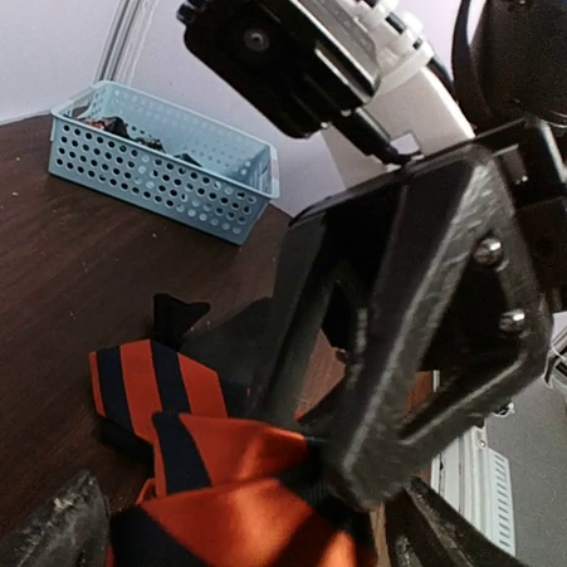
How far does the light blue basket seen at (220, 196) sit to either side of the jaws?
3.3 centimetres to the left
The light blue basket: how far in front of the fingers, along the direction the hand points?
42.1 centimetres
